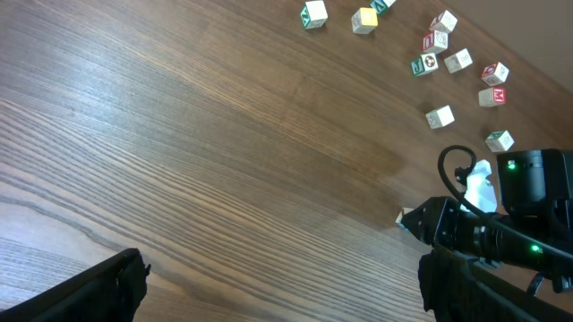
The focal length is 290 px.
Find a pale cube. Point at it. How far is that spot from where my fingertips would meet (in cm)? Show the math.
Where the fingertips would meet: at (283, 264), depth ≈ 9.5 cm
Pale cube: at (313, 13), depth ≈ 45.3 cm
Ahead = object depth - fingertip depth = 45.3 - 9.5 = 35.8 cm
Right of the fingertips ≈ 4.3 cm
Down from the fingertips ≈ -26.6 cm
Total distance = √(ahead² + right² + down²) = √(35.8² + 4.3² + (-26.6)²) = 44.8 cm
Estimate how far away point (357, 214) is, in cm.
47.9
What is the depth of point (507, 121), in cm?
59.3
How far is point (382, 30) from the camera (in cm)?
52.3
